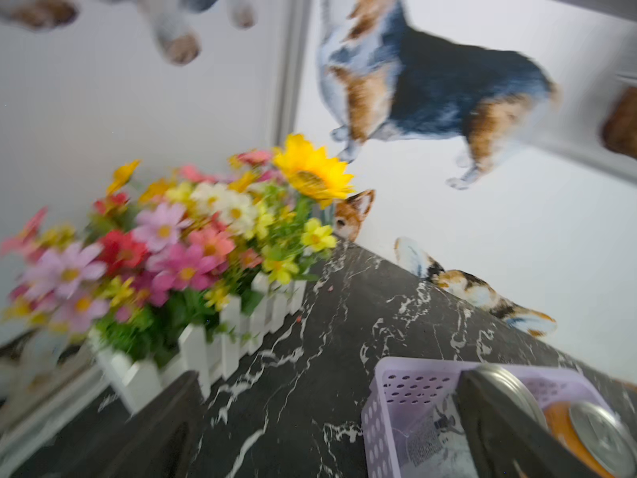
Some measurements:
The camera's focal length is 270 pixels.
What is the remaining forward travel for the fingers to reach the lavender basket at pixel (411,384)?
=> 4.6 inches in the pointing direction.
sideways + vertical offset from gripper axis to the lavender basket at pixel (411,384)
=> The gripper should go 3.2 inches to the right and 6.5 inches down.
